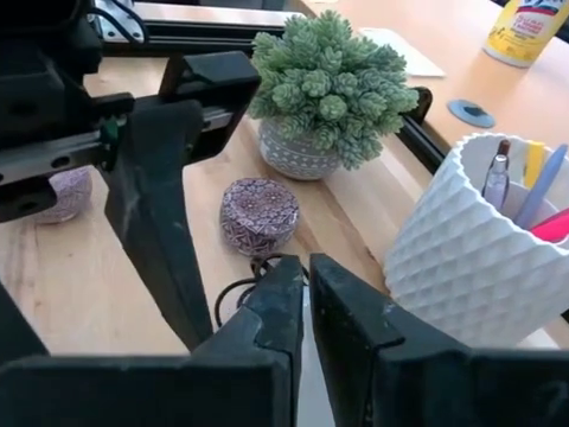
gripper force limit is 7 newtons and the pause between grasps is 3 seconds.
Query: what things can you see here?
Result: a potted succulent, patterned purple tins, a white holder with pens, a yellow container, a dark cable and black robot parts on a wooden table.
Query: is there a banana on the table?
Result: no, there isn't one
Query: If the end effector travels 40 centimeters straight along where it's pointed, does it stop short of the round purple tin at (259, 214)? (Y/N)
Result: N
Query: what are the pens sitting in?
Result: a white textured cup
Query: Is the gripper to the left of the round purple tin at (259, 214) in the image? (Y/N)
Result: N
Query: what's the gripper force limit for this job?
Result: the gripper force limit is 7 newtons.
